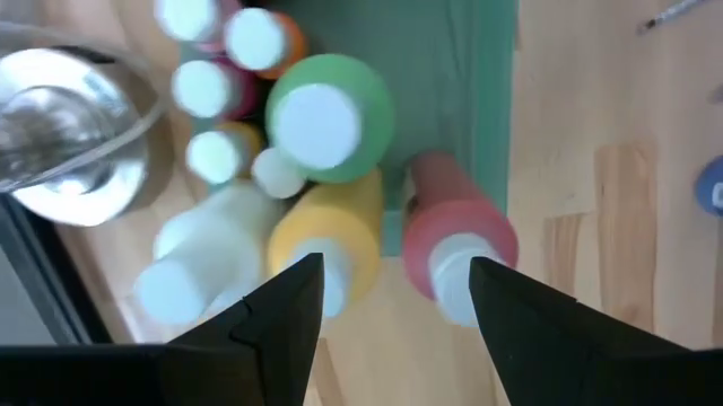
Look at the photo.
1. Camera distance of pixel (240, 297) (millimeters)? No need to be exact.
About 167 mm
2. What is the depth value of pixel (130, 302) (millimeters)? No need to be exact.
About 339 mm
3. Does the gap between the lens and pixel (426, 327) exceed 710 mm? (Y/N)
N
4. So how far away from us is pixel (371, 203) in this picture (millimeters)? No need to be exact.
About 177 mm
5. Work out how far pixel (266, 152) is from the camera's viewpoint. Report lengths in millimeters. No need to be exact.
About 186 mm
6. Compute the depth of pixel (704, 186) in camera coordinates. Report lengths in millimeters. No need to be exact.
About 265 mm
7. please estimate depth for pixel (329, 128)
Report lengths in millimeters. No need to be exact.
About 119 mm
